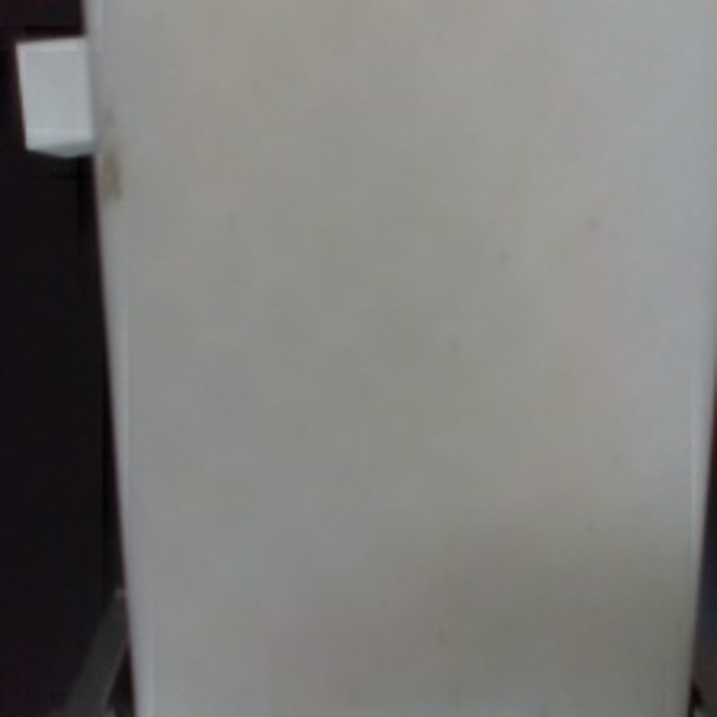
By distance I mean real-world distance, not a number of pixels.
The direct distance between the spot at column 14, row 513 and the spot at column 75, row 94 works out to 11.0 cm.
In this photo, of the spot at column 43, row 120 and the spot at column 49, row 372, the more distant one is the spot at column 49, row 372.
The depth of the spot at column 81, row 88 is 18.1 cm.
